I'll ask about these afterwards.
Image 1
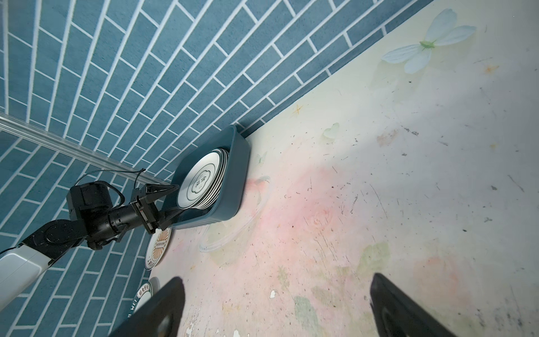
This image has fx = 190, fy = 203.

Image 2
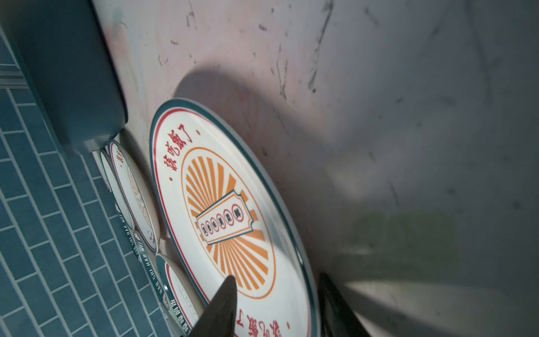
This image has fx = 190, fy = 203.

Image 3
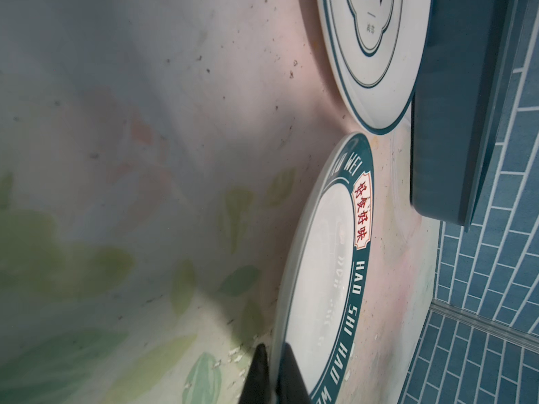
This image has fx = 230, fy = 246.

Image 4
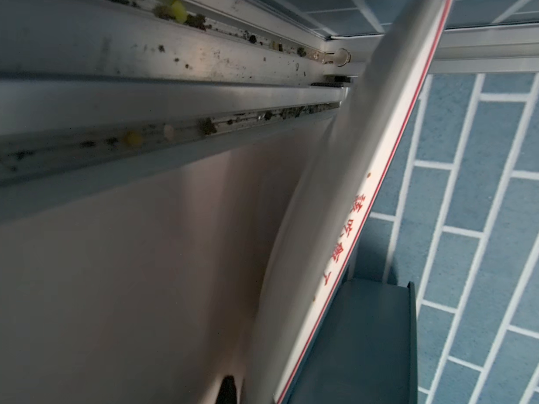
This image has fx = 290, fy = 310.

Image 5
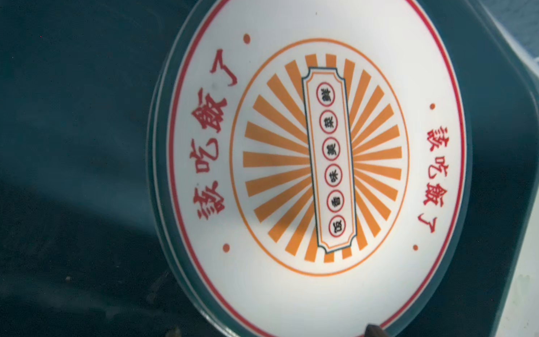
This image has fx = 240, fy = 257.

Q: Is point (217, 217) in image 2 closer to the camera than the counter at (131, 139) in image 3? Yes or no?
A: No
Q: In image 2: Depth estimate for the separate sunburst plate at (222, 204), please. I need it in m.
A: 0.132 meters
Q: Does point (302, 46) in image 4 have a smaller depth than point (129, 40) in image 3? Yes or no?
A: No
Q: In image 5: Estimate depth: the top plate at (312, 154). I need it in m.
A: 0.127 meters
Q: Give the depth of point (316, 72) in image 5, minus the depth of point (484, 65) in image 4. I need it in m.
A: -0.160 meters
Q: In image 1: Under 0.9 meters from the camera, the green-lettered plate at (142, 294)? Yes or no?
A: Yes
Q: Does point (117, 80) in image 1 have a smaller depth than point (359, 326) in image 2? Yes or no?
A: No
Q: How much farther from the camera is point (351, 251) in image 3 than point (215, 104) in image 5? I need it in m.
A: 0.094 meters
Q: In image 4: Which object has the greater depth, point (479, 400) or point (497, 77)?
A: Point (479, 400)
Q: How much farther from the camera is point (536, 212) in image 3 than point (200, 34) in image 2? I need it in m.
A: 0.385 meters
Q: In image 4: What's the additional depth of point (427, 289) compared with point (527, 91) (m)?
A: 0.078 meters
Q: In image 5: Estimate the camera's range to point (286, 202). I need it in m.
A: 0.119 meters
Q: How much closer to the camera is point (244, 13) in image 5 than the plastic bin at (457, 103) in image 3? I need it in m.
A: 0.125 meters
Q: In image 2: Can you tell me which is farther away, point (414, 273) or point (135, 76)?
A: Point (135, 76)
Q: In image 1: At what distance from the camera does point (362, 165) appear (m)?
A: 0.299 meters
